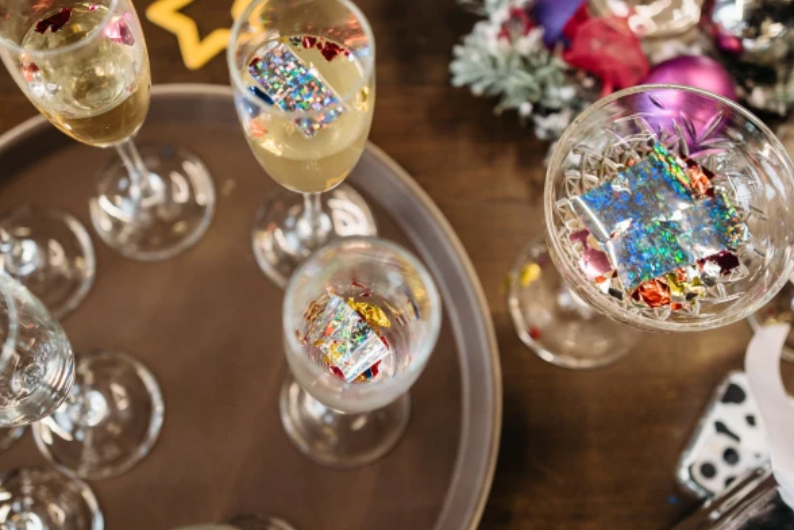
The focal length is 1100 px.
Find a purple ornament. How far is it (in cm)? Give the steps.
Location: (687, 100)
Opposite edges: (643, 112), (732, 80)
Size in pixels = √((732 - 643)² + (112 - 80)²) = 95 px
True size ≈ 4.6 cm
Depth = focal length · true size / size in pixels = 1100 · 4.6 / 95 = 53.3 cm
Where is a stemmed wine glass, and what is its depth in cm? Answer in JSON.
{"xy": [10, 367], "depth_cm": 46.6}
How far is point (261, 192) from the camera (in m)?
0.593
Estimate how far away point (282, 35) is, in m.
0.519
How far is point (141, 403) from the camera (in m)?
0.560
